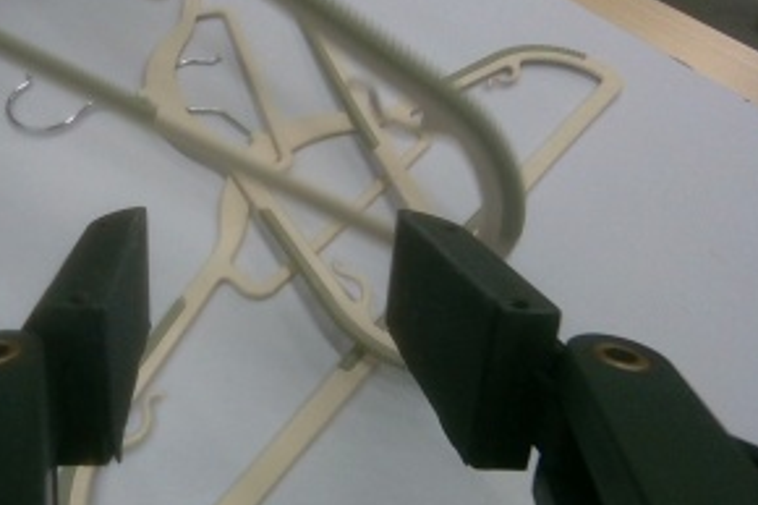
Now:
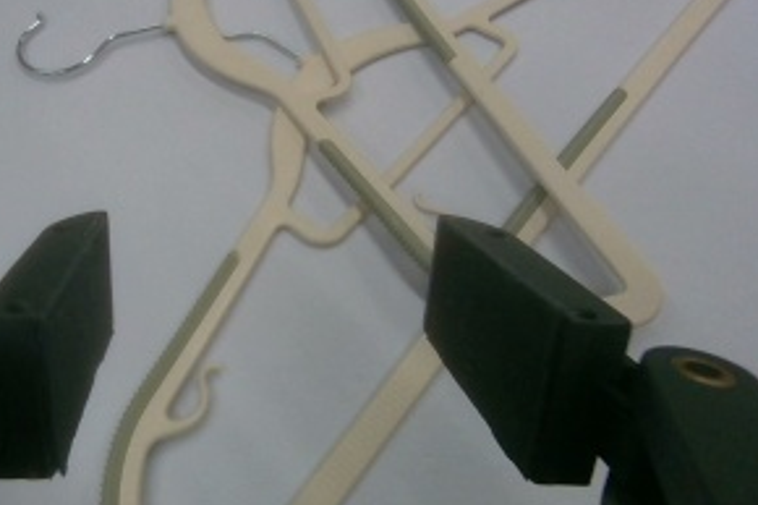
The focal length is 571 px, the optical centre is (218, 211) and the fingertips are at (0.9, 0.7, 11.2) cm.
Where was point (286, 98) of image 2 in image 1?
[237, 168]
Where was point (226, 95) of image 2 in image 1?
[185, 162]
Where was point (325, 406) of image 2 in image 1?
[246, 432]
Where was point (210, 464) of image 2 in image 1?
[148, 475]
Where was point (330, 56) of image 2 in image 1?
[276, 135]
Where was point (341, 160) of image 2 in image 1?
[276, 227]
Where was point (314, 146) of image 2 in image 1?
[256, 213]
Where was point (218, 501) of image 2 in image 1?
out of view
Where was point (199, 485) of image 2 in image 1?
[141, 490]
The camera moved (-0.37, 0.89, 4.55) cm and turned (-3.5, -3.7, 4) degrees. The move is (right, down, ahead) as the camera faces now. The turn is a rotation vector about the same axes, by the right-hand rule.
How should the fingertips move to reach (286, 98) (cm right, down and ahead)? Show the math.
Match in image 1: (237, 168)
Lens distortion: small
With the camera's turn undone = (237, 168) rotated by (3.5, 3.7, -4) degrees = (270, 130)
Disparity in y = 130 - 98 = 32 px
Pixels from centre = 130 - 211 = -81 px
Depth = (focal length * move down - pixels from centre * move ahead) / disparity = (571 * 0.89 - (-81) * 4.55) / 32 = (508.19 - (-368.55)) / 32 = 876.74 / 32 = 27.4 cm
Right of the camera = (x - centre x) * depth / focal length = (286 - 218) * 27.4 / 571 = 3.3 cm
Down from the camera = (y - centre y) * depth / focal length = (98 - 211) * 27.4 / 571 = -5.4 cm
Offset = (right, down, depth) - fingertips = (3.3, -5.4, 27.4) - (0.9, 0.7, 11.2) = (2.4, -6.1, 16.2) cm
Would closing now pinch that exact spot? no
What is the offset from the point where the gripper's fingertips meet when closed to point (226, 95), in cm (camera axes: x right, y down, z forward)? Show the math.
Match in image 1: (185, 162)
Lens distortion: small
With the camera's turn undone = (185, 162) rotated by (3.5, 3.7, -4) degrees = (217, 128)
Disparity in y = 128 - 95 = 33 px
Pixels from centre = 128 - 211 = -83 px
Depth = (focal length * move down - pixels from centre * move ahead) / disparity = (571 * 0.89 - (-83) * 4.55) / 33 = (508.19 - (-377.65)) / 33 = 885.84 / 33 = 26.8 cm
Right of the camera = (x - centre x) * depth / focal length = (226 - 218) * 26.8 / 571 = 0.4 cm
Down from the camera = (y - centre y) * depth / focal length = (95 - 211) * 26.8 / 571 = -5.4 cm
Offset = (right, down, depth) - fingertips = (0.4, -5.4, 26.8) - (0.9, 0.7, 11.2) = (-0.5, -6.1, 15.6) cm
Would closing now pinch that exact spot? no
